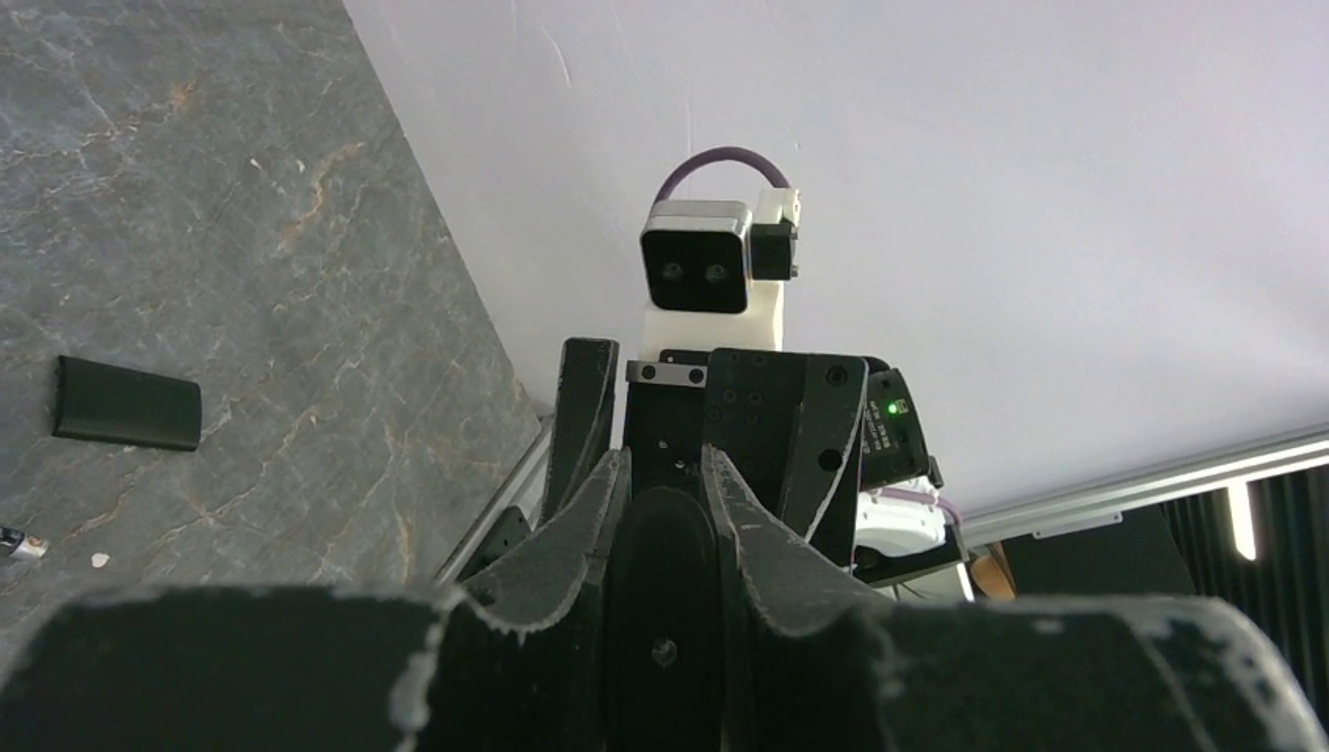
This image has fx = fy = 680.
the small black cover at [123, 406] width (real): 3.8 centimetres
